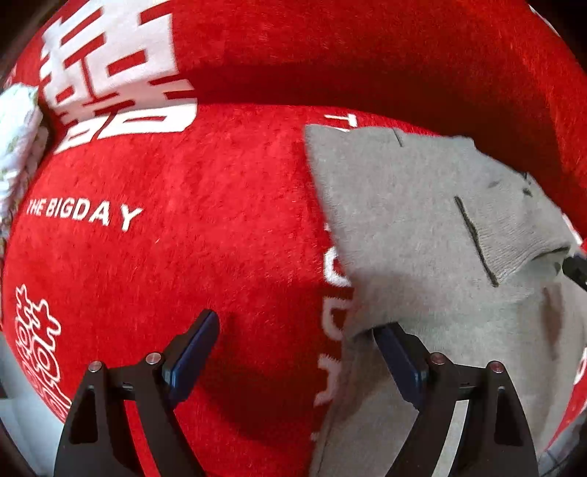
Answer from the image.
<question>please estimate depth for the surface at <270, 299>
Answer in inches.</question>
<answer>Roughly 5.7 in from the viewpoint.</answer>
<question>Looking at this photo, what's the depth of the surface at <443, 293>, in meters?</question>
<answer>It's roughly 0.140 m from the lens.</answer>
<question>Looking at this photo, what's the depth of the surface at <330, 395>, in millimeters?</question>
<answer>Approximately 117 mm.</answer>
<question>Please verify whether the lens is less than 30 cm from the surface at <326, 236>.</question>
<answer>yes</answer>
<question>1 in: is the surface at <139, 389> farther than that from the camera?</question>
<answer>yes</answer>
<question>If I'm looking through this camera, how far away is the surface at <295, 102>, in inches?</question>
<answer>I'd say 8.8 in.</answer>
